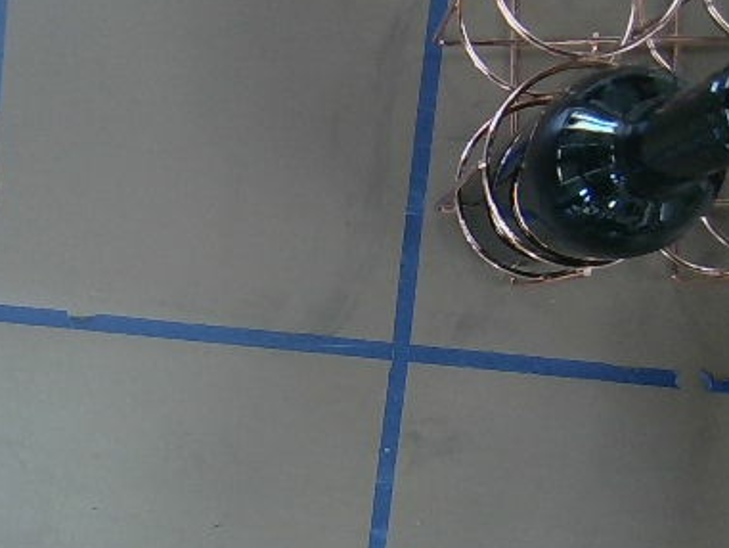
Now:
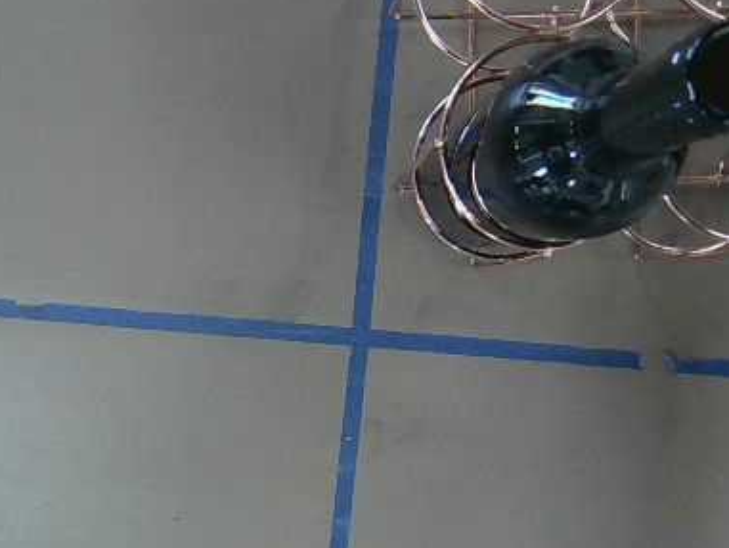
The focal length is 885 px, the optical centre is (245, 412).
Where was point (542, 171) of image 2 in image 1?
[583, 192]
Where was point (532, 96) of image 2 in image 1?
[575, 121]
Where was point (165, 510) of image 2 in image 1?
[206, 517]
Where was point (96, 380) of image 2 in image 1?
[143, 389]
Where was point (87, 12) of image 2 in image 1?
[141, 36]
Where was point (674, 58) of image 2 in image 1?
[713, 86]
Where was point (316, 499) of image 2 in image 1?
[354, 509]
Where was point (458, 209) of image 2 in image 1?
[499, 228]
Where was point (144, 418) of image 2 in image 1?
[188, 427]
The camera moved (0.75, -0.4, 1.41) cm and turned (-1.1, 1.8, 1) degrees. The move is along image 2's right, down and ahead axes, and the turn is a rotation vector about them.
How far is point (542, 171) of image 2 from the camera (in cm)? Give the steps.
Same point in image 1: (583, 192)
Lens distortion: small
Corrected for the turn = (583, 192) rotated by (1.1, -1.8, -1) degrees = (549, 171)
Disparity in x = 549 - 542 = 7 px, too small to triangulate
Depth by eye: about 31.1 cm
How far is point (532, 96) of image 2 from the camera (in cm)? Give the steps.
Same point in image 1: (575, 121)
Lens distortion: small
Corrected for the turn = (575, 121) rotated by (1.1, -1.8, -1) degrees = (541, 100)
Disparity in x = 541 - 532 = 9 px, too small to triangulate
Depth by eye: about 31.2 cm
